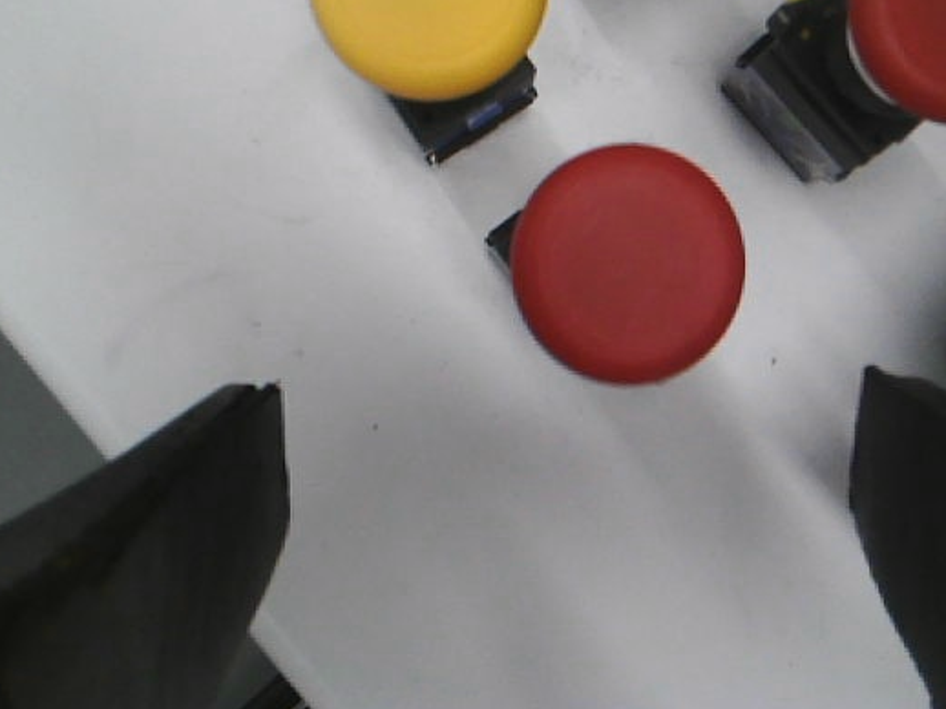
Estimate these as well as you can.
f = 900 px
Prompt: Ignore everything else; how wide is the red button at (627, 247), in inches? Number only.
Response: 1.5

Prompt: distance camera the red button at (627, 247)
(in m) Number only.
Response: 0.144

